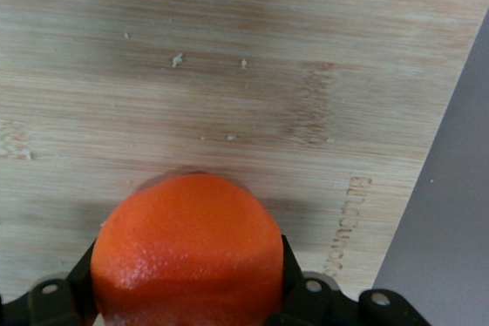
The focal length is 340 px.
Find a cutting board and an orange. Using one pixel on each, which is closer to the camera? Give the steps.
Cutting board: pixel (306, 91), depth ≈ 13.3 cm
Orange: pixel (187, 254), depth ≈ 10.8 cm
Comparison: 10.8 < 13.3
Closer to the camera: orange
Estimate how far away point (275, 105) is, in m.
0.135
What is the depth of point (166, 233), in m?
0.112
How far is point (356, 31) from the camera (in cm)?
12.3
